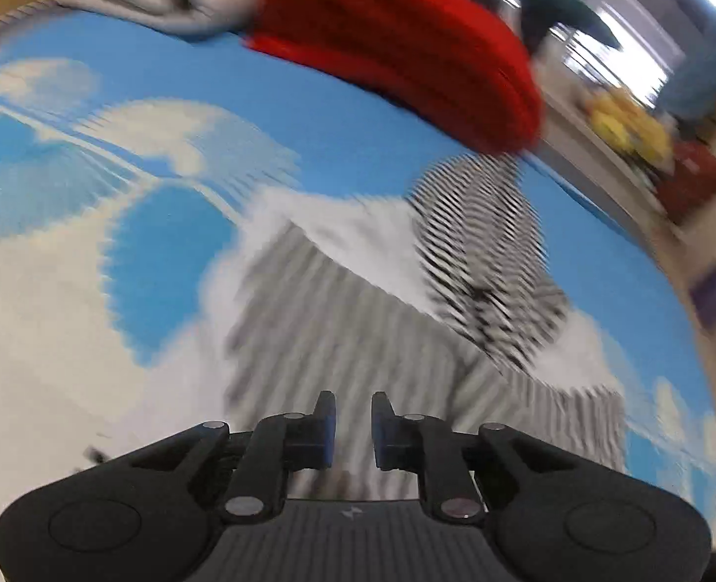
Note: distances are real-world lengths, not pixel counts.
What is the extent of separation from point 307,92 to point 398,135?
15.3 centimetres

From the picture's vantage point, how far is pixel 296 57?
54.7cm

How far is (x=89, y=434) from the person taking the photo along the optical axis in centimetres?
15.8

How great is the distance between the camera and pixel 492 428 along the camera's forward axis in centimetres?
9.0

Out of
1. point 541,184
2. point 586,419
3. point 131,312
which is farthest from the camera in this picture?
point 541,184

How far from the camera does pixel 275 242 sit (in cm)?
28.9

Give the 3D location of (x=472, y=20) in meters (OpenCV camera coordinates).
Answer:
(0.182, -0.437, 0.450)

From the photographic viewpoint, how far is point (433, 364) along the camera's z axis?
0.284 metres

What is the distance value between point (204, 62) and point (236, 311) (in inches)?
17.70

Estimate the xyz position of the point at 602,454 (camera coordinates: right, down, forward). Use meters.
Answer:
(0.274, 0.176, 0.313)

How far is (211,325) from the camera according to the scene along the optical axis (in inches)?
8.87

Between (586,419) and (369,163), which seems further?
(369,163)

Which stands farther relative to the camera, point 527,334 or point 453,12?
point 453,12

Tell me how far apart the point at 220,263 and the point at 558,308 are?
35.7 centimetres

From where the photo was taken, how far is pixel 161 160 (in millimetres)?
302

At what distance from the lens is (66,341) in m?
0.180

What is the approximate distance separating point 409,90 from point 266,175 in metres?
0.378

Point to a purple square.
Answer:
(714, 291)
